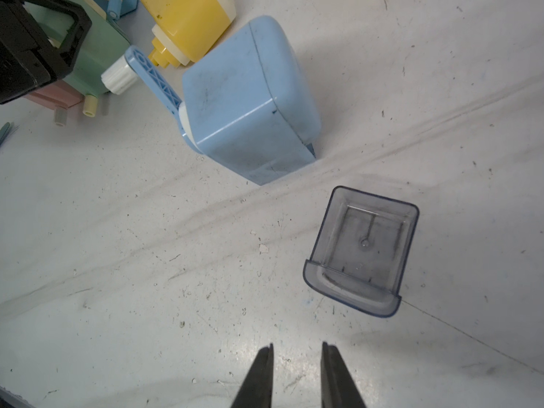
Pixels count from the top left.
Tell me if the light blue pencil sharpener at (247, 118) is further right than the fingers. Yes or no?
no
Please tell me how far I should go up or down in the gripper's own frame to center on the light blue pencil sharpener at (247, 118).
You'd move 75 millimetres up.
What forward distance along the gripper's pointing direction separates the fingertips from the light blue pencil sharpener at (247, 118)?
That'd be 70 millimetres.
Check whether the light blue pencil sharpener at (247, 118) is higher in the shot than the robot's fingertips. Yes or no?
Yes.
